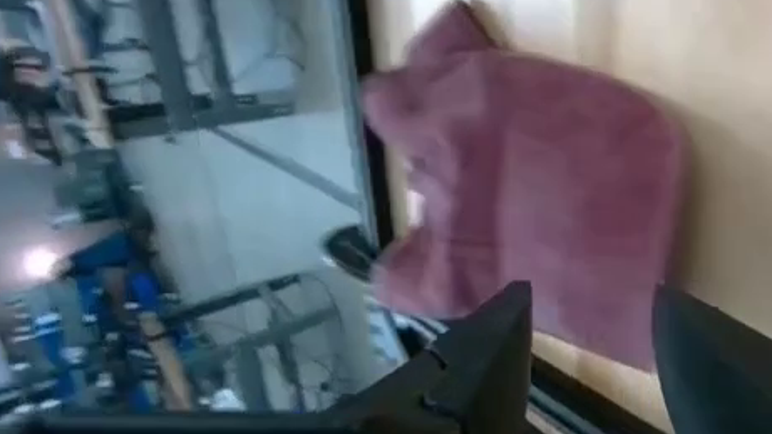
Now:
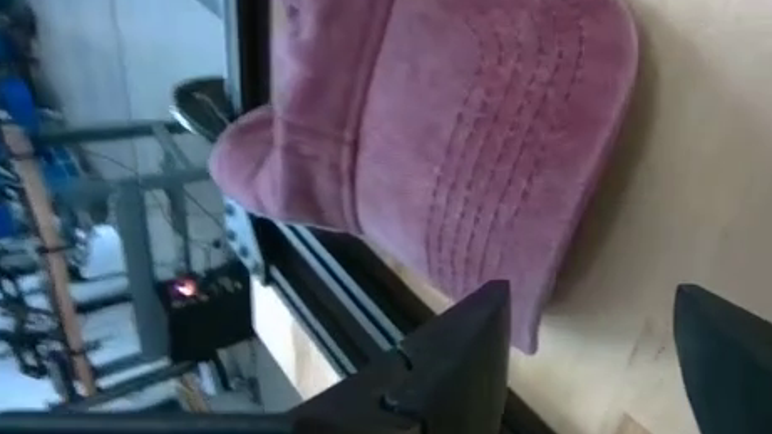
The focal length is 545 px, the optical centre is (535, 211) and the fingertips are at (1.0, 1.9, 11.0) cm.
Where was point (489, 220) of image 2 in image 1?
[603, 276]
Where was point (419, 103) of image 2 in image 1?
[537, 207]
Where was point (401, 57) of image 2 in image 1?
[518, 180]
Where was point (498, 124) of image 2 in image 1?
[595, 209]
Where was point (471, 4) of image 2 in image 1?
[558, 133]
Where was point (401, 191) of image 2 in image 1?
[536, 269]
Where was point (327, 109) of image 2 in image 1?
[473, 225]
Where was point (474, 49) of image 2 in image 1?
[568, 163]
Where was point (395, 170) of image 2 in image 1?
[528, 254]
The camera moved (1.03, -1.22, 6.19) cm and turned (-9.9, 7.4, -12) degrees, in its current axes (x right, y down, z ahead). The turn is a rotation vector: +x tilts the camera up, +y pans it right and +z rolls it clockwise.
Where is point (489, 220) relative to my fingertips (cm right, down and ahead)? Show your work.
In image 1: (603, 276)
Lens distortion: small
With the camera's turn undone = (603, 276) rotated by (9.9, -7.4, 12) degrees = (527, 187)
Shift in x = 527 - 489 = 38 px
Pixels from centre = 527 - 535 = -8 px
Depth = (focal length · move right - pixels from centre · move ahead) / shift = (545 · 1.03 - (-8) · 6.19) / 38 = (561.35 - (-49.52)) / 38 = 610.87 / 38 = 16.1 cm
Right of the camera = (x - centre x) · depth / focal length = (489 - 535) · 16.1 / 545 = -1.4 cm
Down from the camera = (y - centre y) · depth / focal length = (220 - 211) · 16.1 / 545 = 0.3 cm
Offset = (right, down, depth) - fingertips = (-1.4, 0.3, 16.1) - (1.0, 1.9, 11.0) = (-2.4, -1.6, 5.1) cm
Would closing now pinch that exact spot? no
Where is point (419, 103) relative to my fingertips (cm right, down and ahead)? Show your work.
In image 1: (537, 207)
Lens distortion: small
With the camera's turn undone = (537, 207) rotated by (9.9, -7.4, 12) degrees = (477, 105)
Shift in x = 477 - 419 = 58 px
Pixels from centre = 477 - 535 = -58 px
Depth = (focal length · move right - pixels from centre · move ahead) / shift = (545 · 1.03 - (-58) · 6.19) / 58 = (561.35 - (-359.02)) / 58 = 920.37 / 58 = 15.9 cm
Right of the camera = (x - centre x) · depth / focal length = (419 - 535) · 15.9 / 545 = -3.4 cm
Down from the camera = (y - centre y) · depth / focal length = (103 - 211) · 15.9 / 545 = -3.2 cm
Offset = (right, down, depth) - fingertips = (-3.4, -3.2, 15.9) - (1.0, 1.9, 11.0) = (-4.4, -5.1, 4.9) cm
Would closing now pinch that exact spot? no
